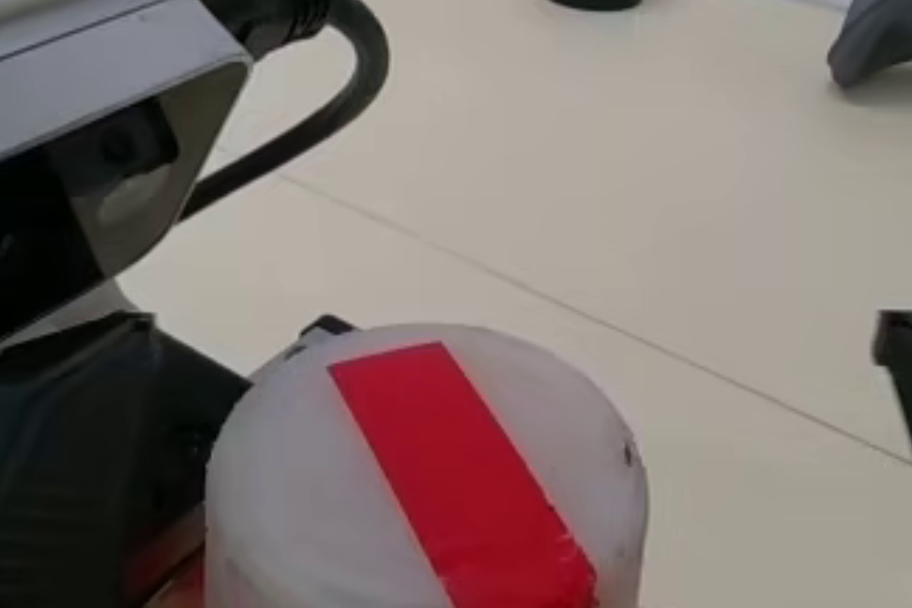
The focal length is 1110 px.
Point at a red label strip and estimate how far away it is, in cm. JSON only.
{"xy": [510, 564], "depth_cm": 9.4}
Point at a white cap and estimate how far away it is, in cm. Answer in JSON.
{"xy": [429, 502], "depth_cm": 9.9}
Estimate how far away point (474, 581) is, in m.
0.092
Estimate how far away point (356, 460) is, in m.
0.103
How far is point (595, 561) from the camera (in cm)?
9.5
